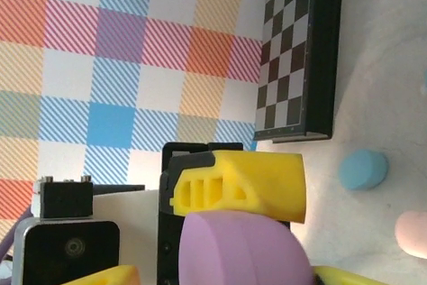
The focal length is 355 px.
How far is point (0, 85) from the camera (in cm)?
63.8
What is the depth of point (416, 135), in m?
0.352
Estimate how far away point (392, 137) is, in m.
0.383
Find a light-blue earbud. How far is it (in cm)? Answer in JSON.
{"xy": [362, 170], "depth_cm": 38.8}
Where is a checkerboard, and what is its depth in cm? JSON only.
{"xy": [298, 32], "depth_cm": 52.3}
